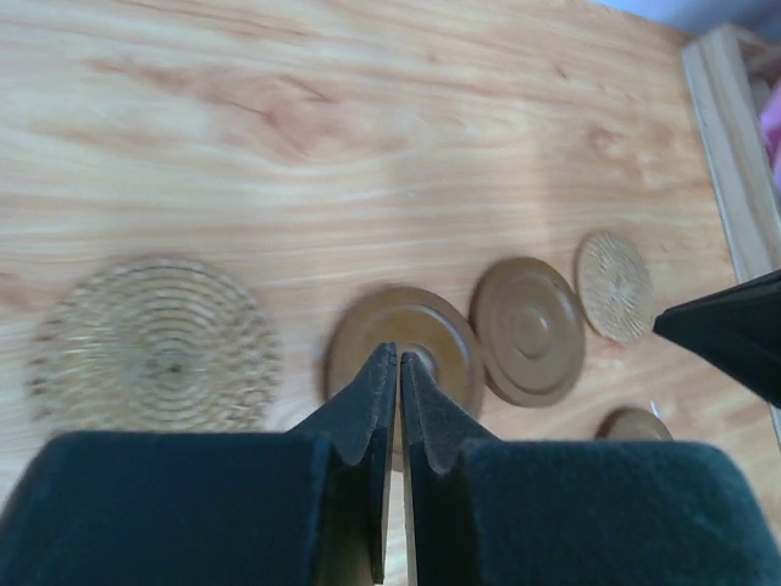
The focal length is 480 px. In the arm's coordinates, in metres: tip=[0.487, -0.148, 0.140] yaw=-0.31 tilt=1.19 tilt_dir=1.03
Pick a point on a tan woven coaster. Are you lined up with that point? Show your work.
Tan woven coaster: pixel (161, 344)
Where the gripper would land if lowered straight down: (280, 382)
Error right in the image ~ -0.061 m
Error up in the image ~ 0.013 m
Image right, in the arm's axes = (cos(yaw), sin(yaw)) = (cos(-0.31), sin(-0.31)) = (0.952, -0.305)
Image up, in the arm's axes = (-sin(yaw), cos(yaw)) = (0.305, 0.952)
Move = error right * image right + error up * image up = -0.061 * (0.952, -0.305) + 0.013 * (0.305, 0.952) = (-0.054, 0.031) m
Target = tip + move = (0.487, -0.148) + (-0.054, 0.031) = (0.433, -0.117) m
Length of the move = sqrt((-0.054)**2 + 0.031**2) = 0.062 m
Lined up (within 0.02 m)? 0.062 >= 0.02, so no
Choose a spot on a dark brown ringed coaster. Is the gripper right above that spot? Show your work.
Dark brown ringed coaster: pixel (627, 421)
Where the gripper would land if lowered straight down: (280, 382)
Error right in the image ~ 0.295 m
Error up in the image ~ -0.015 m
Image right, in the arm's axes = (cos(yaw), sin(yaw)) = (cos(-0.31), sin(-0.31)) = (0.952, -0.305)
Image up, in the arm's axes = (-sin(yaw), cos(yaw)) = (0.305, 0.952)
Move = error right * image right + error up * image up = 0.295 * (0.952, -0.305) + (-0.015) * (0.305, 0.952) = (0.276, -0.104) m
Target = tip + move = (0.487, -0.148) + (0.276, -0.104) = (0.763, -0.252) m
Length of the move = sqrt(0.276**2 + (-0.104)**2) = 0.295 m
Lined up (within 0.02 m)? 0.295 >= 0.02, so no
